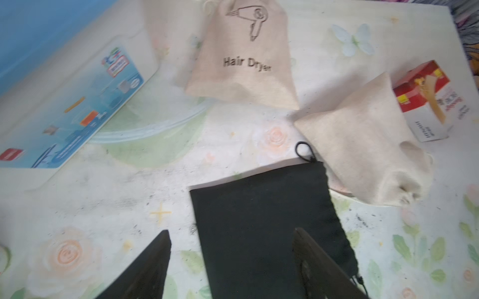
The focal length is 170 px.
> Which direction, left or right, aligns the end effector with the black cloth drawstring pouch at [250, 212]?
Right, I think.
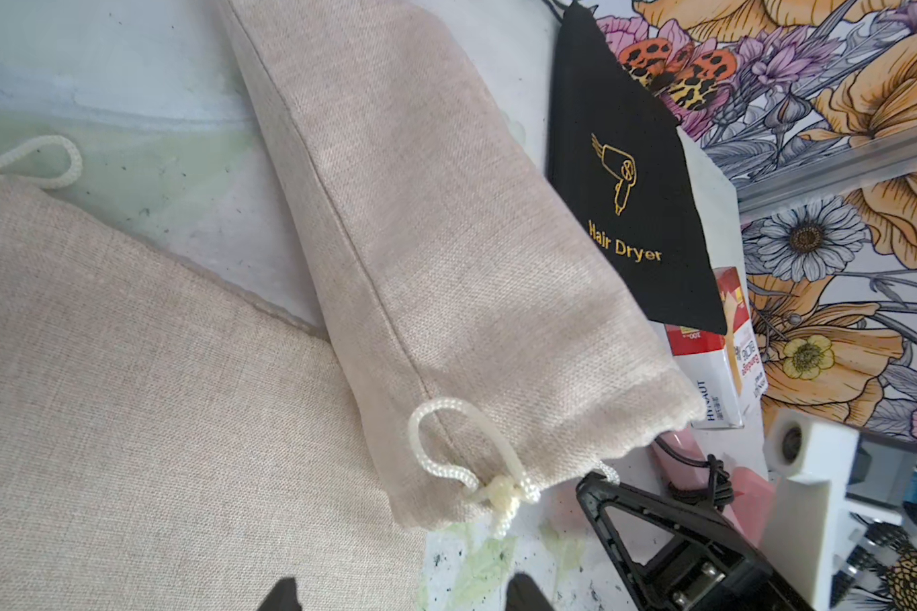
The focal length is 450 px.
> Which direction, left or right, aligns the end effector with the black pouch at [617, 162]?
Right, I think.
